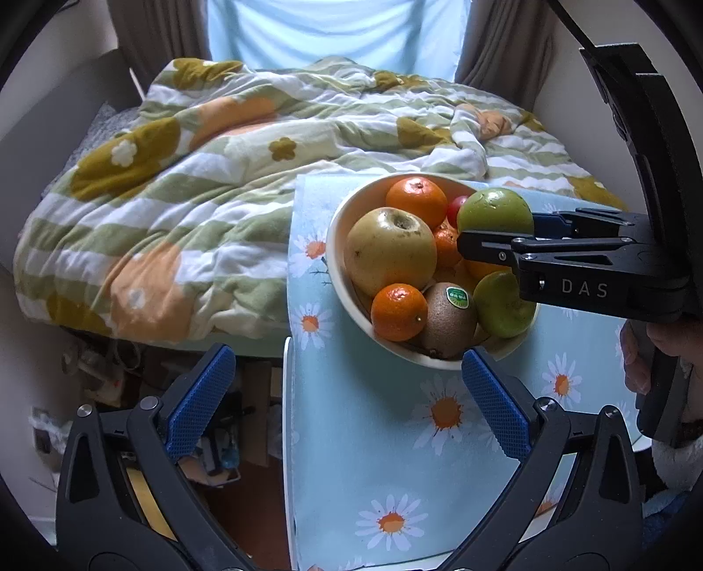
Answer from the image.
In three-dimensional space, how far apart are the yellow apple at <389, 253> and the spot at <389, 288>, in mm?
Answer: 25 mm.
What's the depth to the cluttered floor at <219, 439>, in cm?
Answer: 52.5 cm.
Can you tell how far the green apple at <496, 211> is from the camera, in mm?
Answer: 149 mm.
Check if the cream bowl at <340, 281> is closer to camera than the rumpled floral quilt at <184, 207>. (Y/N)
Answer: Y.
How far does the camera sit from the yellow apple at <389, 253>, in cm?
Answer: 17.9 cm.
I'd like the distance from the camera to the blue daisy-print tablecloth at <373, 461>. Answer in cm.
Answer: 16.0 cm.
